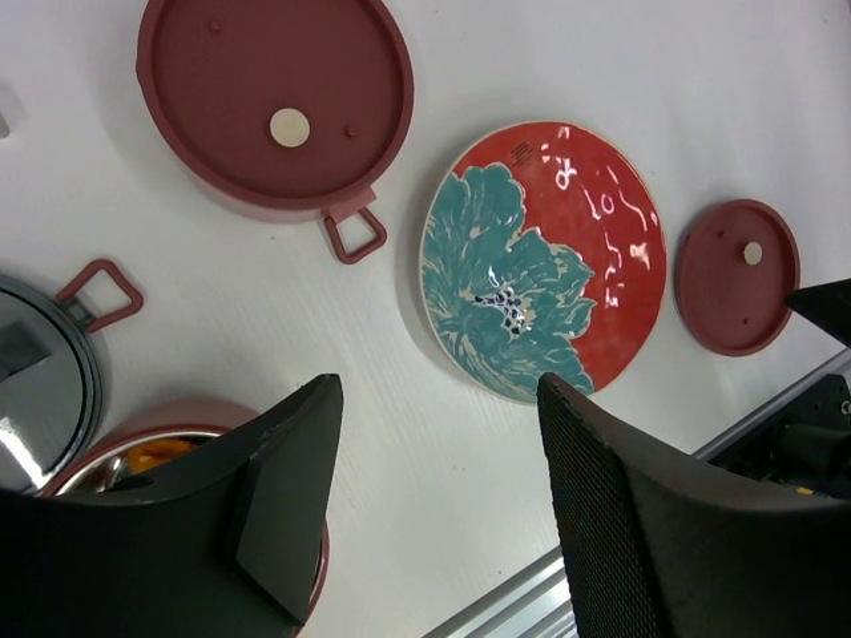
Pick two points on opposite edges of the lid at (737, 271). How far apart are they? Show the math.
True span ≈ 14.2 cm
Opposite edges: (727, 354), (747, 199)
Span in pixels = √((747 - 727)² + (354 - 199)²) = 156 px
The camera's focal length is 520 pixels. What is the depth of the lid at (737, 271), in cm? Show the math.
Distance from the camera = focal length · true span / span in pixels = 520 · 14.2 / 156 = 47.3 cm
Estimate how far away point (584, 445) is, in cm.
10.1
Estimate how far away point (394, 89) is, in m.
0.307
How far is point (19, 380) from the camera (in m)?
0.291
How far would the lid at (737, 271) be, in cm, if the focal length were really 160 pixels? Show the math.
Distance from the camera = focal length · true span / span in pixels = 160 · 14.2 / 156 = 14.6 cm
